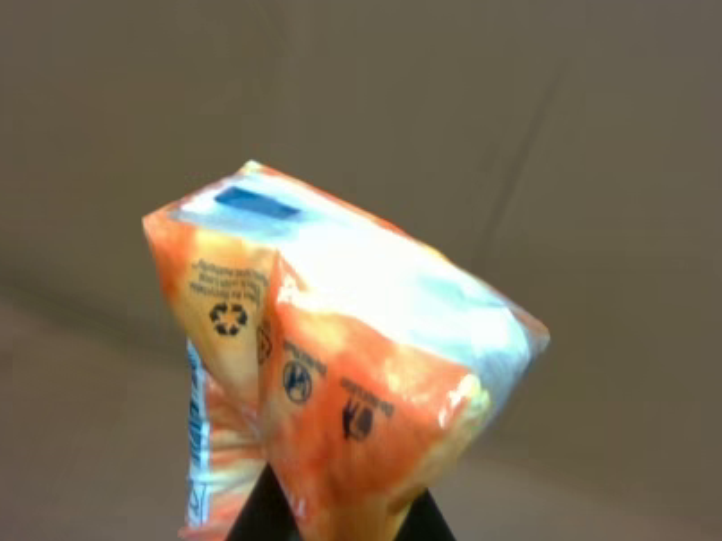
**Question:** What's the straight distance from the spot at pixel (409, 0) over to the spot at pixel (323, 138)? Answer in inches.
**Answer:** 4.0 inches

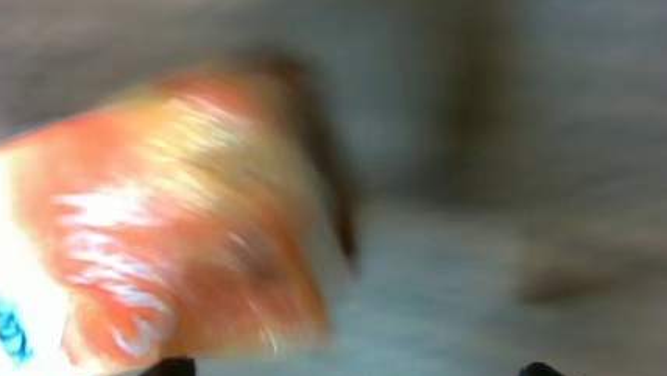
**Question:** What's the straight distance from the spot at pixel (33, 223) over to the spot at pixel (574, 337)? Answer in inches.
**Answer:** 4.6 inches

